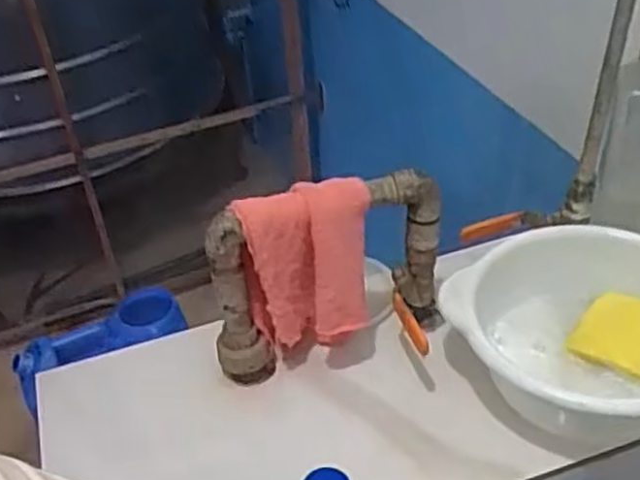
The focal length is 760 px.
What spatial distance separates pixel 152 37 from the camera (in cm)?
146.3

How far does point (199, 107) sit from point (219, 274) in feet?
3.536

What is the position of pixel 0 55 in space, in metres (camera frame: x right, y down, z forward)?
(-0.603, -0.348, 1.443)

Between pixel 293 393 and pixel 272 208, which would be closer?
pixel 272 208

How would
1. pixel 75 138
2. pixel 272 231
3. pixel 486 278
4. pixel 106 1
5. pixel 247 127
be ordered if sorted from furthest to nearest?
pixel 247 127
pixel 75 138
pixel 106 1
pixel 486 278
pixel 272 231

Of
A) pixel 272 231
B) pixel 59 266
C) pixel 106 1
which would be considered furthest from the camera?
pixel 59 266

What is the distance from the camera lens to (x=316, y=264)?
2.007ft

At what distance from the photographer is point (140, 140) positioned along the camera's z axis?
162.5 centimetres

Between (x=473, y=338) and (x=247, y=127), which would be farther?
(x=247, y=127)

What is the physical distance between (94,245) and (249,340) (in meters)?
1.189

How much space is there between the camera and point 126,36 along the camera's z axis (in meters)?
1.436

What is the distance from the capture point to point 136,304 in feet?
4.610

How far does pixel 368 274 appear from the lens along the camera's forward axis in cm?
75.2

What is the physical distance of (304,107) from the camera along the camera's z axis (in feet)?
6.051

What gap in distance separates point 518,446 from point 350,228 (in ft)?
0.712

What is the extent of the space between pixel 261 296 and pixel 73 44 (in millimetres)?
974

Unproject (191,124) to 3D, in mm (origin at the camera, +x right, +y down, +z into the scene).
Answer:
(-274, -246, 1634)

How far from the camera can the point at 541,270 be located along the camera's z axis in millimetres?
687

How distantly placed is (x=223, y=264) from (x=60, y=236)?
1.247m

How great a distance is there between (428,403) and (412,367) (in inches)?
1.41

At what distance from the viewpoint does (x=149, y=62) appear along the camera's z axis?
1504mm

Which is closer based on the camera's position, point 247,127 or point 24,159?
point 24,159

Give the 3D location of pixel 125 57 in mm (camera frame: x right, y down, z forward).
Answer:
(-372, -348, 1466)
